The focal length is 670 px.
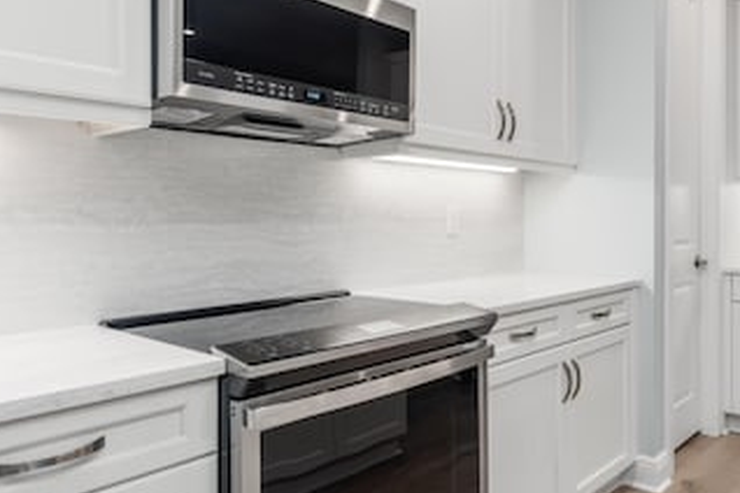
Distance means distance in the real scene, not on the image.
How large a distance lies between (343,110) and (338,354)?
688 mm

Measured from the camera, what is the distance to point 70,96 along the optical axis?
4.92 ft

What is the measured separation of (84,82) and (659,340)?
2347 millimetres

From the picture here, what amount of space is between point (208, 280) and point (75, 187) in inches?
16.7

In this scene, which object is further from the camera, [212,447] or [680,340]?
[680,340]

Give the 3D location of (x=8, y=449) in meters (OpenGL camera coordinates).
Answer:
(-0.54, -0.31, -1.16)

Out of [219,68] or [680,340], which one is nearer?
[219,68]

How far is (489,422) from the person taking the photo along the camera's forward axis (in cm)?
205

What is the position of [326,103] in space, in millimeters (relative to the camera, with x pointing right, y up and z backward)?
(-104, 383, -1794)

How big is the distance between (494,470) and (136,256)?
1.22 metres

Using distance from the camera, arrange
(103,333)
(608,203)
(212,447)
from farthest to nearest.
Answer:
(608,203)
(103,333)
(212,447)

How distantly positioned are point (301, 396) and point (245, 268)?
72 centimetres

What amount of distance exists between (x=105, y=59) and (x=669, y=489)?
270 centimetres

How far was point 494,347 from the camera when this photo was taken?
200cm

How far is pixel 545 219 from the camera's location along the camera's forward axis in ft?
10.0

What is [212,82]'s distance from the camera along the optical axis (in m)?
1.58

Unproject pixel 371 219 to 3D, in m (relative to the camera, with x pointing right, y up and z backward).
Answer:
(0.02, 0.10, -2.44)

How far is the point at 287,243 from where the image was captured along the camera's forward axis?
2.20 metres

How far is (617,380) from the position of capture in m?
2.66

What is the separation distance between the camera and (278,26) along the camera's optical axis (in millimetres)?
1699

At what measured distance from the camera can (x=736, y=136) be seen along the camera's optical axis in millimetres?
3519

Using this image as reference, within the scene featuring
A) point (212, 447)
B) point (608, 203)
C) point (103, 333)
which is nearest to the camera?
point (212, 447)

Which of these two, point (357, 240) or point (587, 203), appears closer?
point (357, 240)
